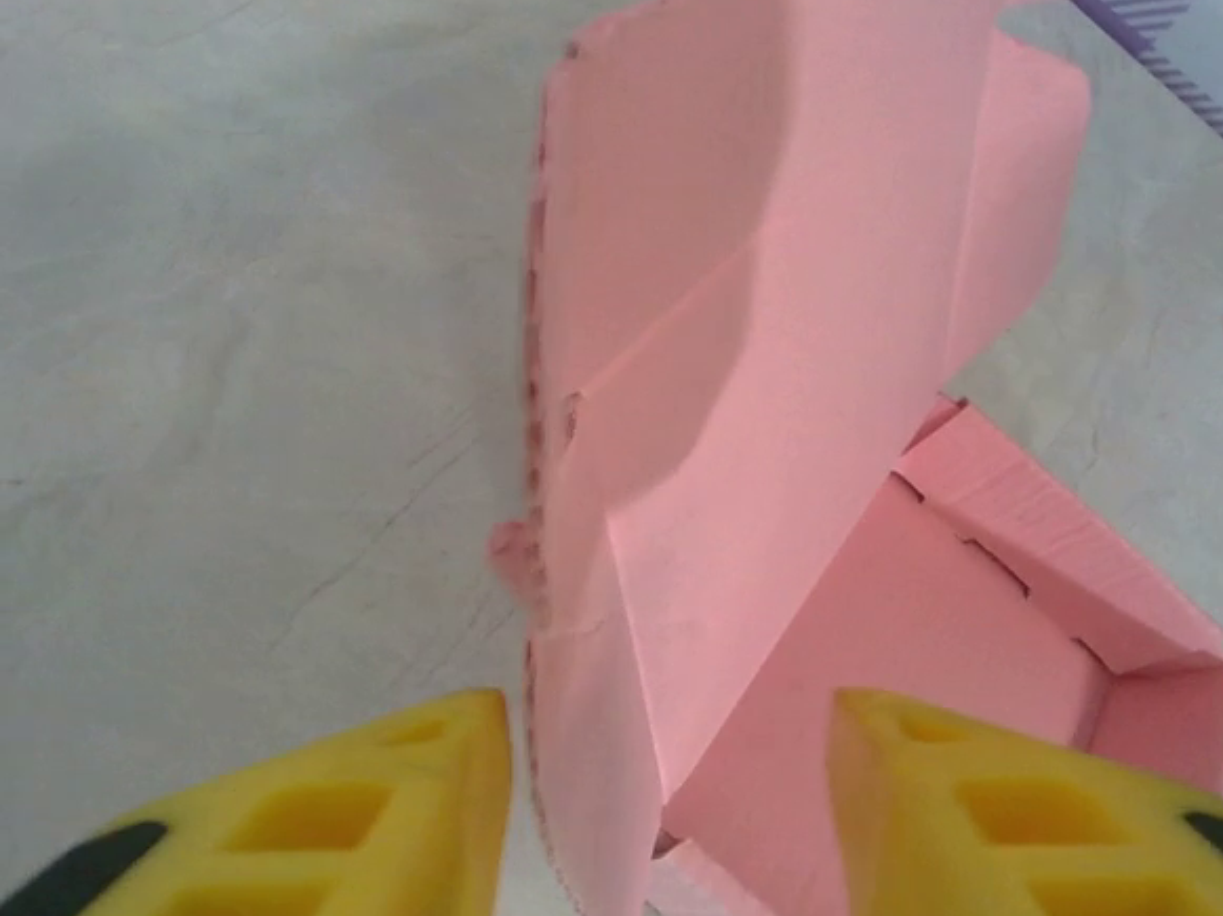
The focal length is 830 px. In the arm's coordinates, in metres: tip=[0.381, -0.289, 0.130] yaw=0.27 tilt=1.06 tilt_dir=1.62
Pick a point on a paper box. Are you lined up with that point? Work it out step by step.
Paper box: pixel (723, 569)
Spot straight below the gripper: (485, 839)
Offset right in the image ≈ 0.021 m
Offset up in the image ≈ 0.034 m
Image right, in the arm's axes = (cos(yaw), sin(yaw)) = (cos(0.27), sin(0.27)) = (0.964, 0.267)
Image up, in the arm's axes = (-sin(yaw), cos(yaw)) = (-0.267, 0.964)
Move = offset right × image right + offset up × image up = 0.021 × (0.964, 0.267) + 0.034 × (-0.267, 0.964) = (0.011, 0.038) m
Goal = tip + move = (0.381, -0.289) + (0.011, 0.038) = (0.392, -0.251) m
Length of the move = √(0.011² + 0.038²) = 0.040 m
Lined up (within 0.02 m)? 0.040 ≥ 0.02, so no
